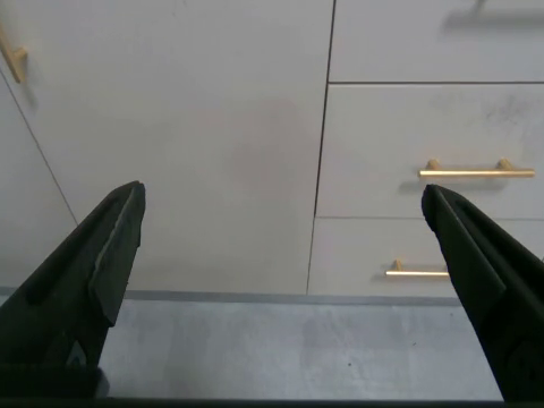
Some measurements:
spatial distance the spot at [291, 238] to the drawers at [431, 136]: 262 millimeters
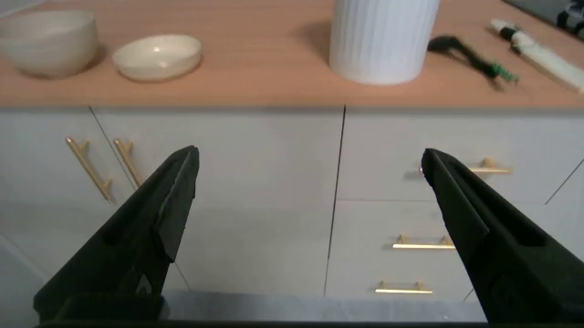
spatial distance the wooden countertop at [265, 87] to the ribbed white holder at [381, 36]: 165 millimeters
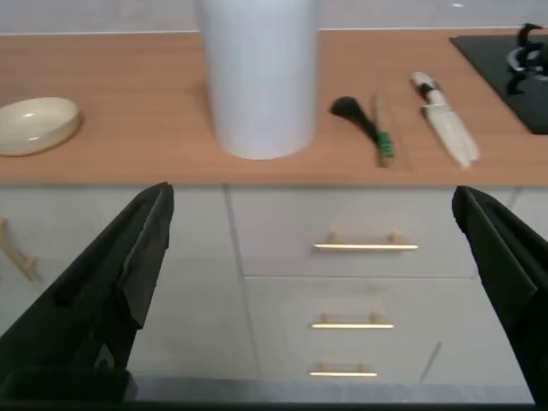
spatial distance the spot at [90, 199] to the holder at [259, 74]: 304 millimeters
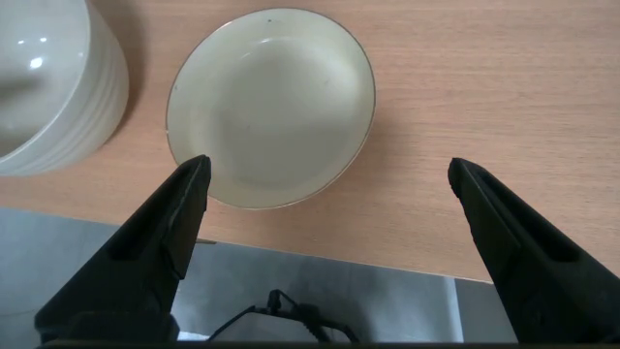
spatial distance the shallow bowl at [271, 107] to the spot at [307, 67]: 40 millimeters
